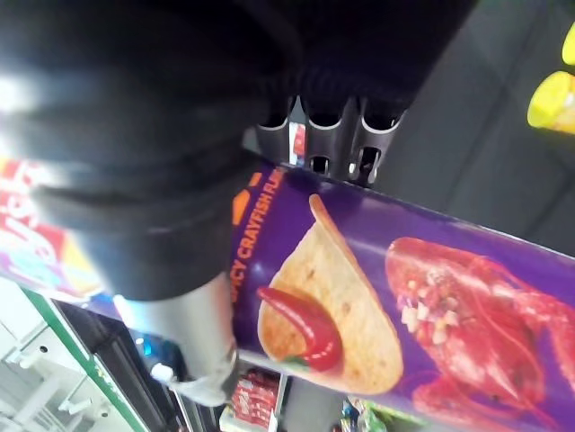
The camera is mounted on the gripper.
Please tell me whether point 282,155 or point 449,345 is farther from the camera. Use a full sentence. In terms of distance to the camera, between point 282,155 and point 449,345 the larger belongs to point 282,155.
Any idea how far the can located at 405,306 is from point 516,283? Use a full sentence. Going straight from the can located at 405,306 to point 516,283 covers 3.4 centimeters.
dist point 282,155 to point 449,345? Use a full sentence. The vector from point 282,155 to point 449,345 has a length of 9.0 centimeters.
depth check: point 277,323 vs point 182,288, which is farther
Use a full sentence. Of point 277,323 and point 182,288, the more distant from the viewpoint is point 277,323.
